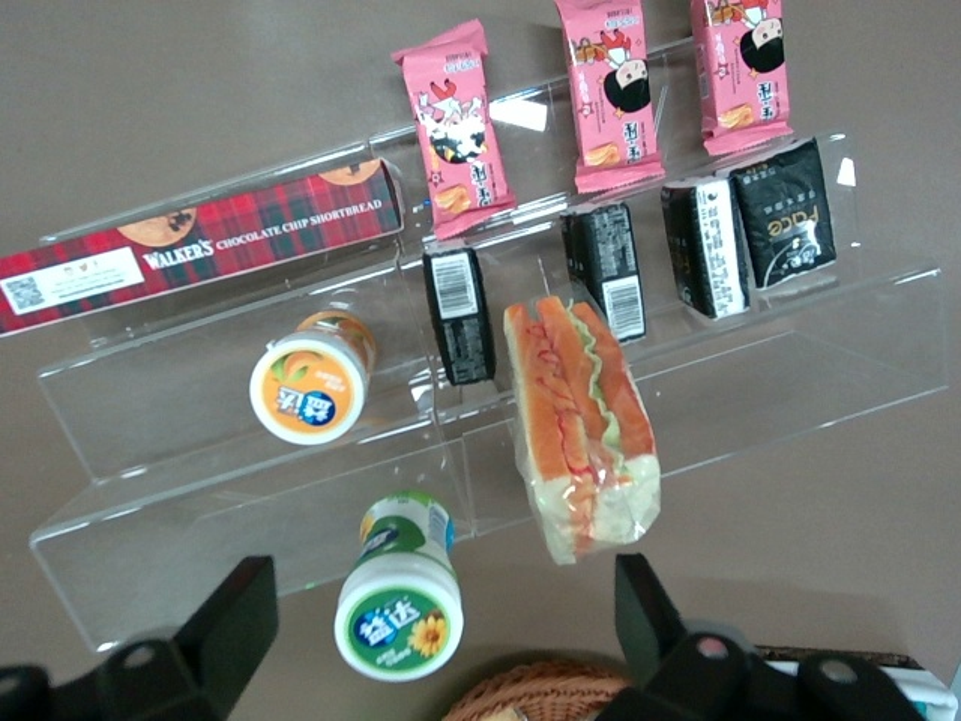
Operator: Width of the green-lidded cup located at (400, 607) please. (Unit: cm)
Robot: 5.0 centimetres
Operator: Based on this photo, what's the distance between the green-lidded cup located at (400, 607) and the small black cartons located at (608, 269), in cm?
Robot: 19.4 centimetres
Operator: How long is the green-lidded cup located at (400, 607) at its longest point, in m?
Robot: 0.091 metres
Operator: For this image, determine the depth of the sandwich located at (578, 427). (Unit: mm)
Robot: 229 millimetres
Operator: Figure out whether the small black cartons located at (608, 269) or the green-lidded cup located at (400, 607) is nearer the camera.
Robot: the green-lidded cup
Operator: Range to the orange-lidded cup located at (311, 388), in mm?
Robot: 280 millimetres
